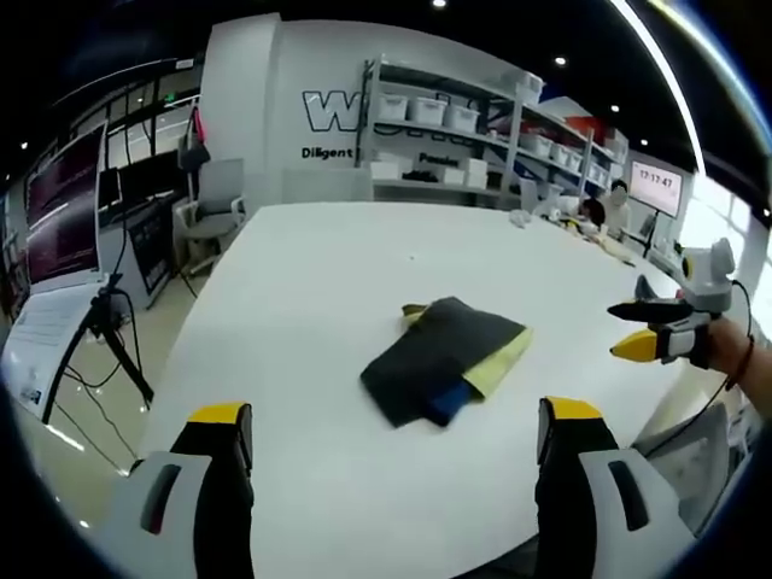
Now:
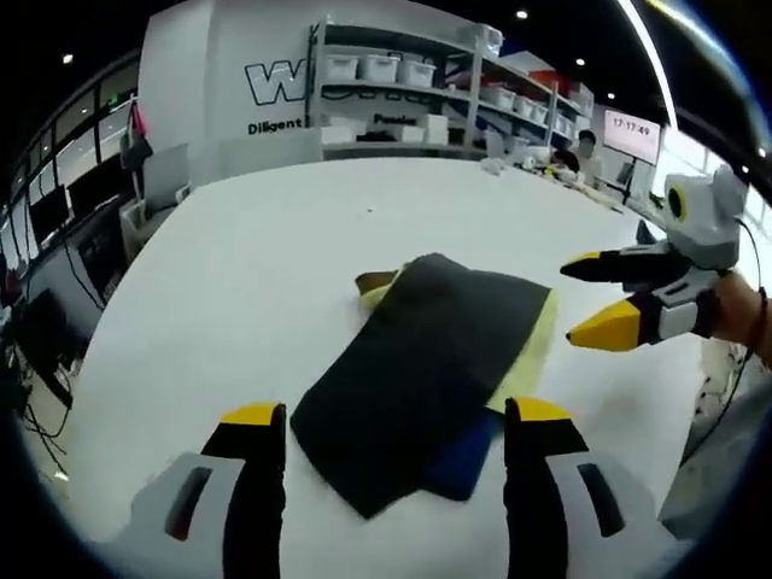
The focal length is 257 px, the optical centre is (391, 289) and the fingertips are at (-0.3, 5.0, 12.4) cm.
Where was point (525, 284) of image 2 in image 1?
[504, 321]
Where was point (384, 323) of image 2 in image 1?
[416, 332]
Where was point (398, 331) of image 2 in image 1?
[424, 336]
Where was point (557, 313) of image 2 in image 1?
[530, 342]
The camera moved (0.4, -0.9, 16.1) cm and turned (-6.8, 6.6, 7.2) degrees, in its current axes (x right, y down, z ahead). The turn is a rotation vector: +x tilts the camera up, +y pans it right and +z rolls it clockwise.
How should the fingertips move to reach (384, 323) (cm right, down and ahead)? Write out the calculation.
Same point in image 1: (416, 332)
Lens distortion: too large to triangulate
Depth ≈ 17.8 cm
Right of the camera = (x - centre x) * depth / focal length = (384 - 391) * 17.8 / 257 = -0.5 cm
Down from the camera = (y - centre y) * depth / focal length = (323 - 289) * 17.8 / 257 = 2.4 cm
From the fingertips = (right, down, depth) - fingertips = (-0.5, 2.4, 17.8) - (-0.3, 5.0, 12.4) = (-0.2, -2.6, 5.4) cm
If I closed now, would that point be between the fingertips? no
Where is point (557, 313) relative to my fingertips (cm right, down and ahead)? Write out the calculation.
Same point in image 1: (530, 342)
Lens distortion: significant, but it mostly cancels in the depth
Corrected for the turn = (530, 342) rotated by (6.8, -6.6, -7.2) degrees = (496, 294)
Shift in x = 496 - 557 = -61 px
Pixels from centre = 496 - 391 = 105 px
Depth = (focal length * move right - pixels from centre * move ahead) / shift = (257 * 0.4 - 105 * 16.1) / (-61) = (102.8 - 1690.5) / (-61) = -1587.7 / (-61) = 26.0 cm
Right of the camera ≈ 20.0 cm
Down from the camera ≈ 2.9 cm
From the fingertips = (right, down, depth) - fingertips = (20.0, 2.9, 26.0) - (-0.3, 5.0, 12.4) = (20.3, -2.1, 13.6) cm
If I closed now, would that point be between the fingertips? no
